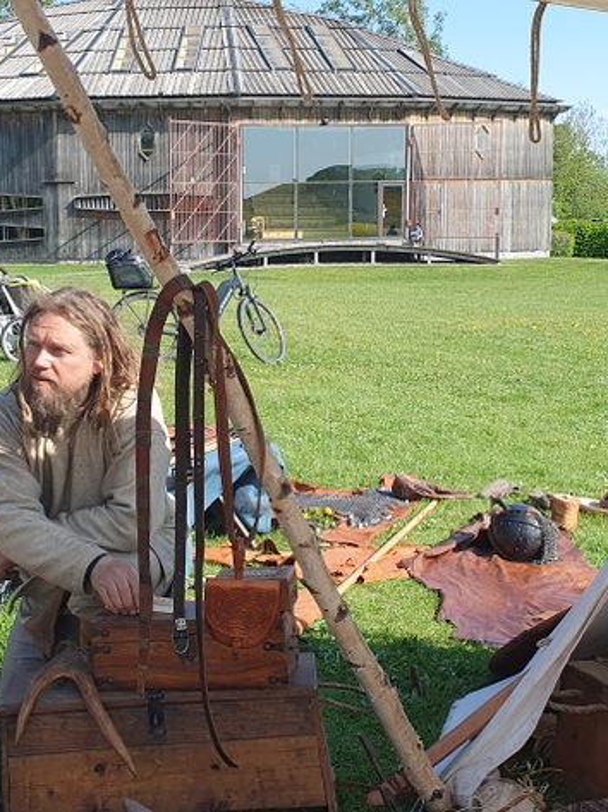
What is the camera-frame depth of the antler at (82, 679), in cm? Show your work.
Edge pixels: (13, 739), (138, 772)
Actual size across the line of sight: about 29.2 cm
Size in pixels = sqrt((138 - 13)^2 + (772 - 739)^2) = 129 px
Focal length: about 1310 px
Depth = focal length * actual size / size in pixels = 1310 * 29.2 / 129 = 296.5 cm
